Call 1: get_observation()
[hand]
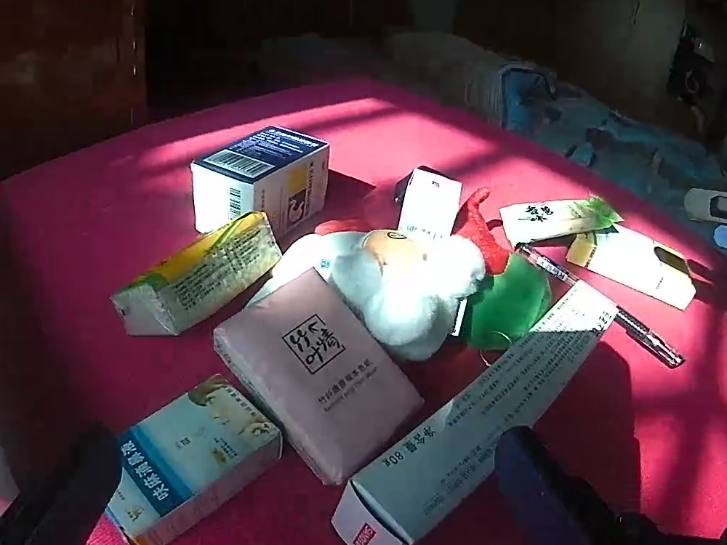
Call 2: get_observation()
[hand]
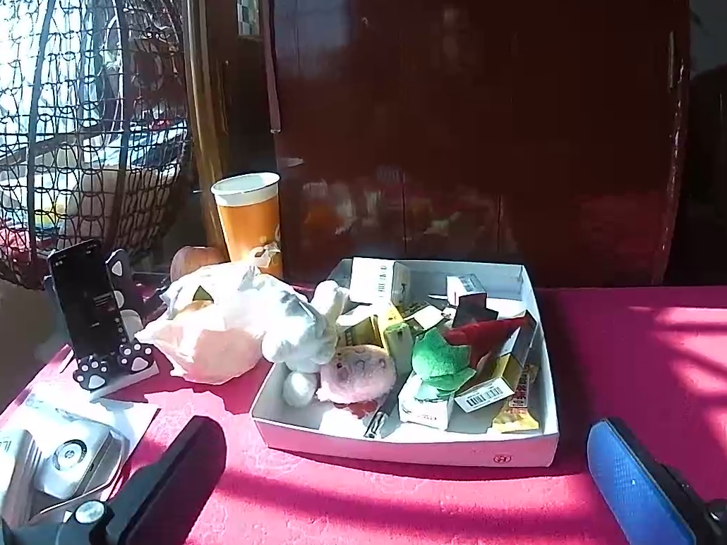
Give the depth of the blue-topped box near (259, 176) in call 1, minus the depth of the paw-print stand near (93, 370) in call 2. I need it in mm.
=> -144 millimetres
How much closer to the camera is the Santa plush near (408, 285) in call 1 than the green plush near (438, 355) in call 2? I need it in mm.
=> 175 millimetres
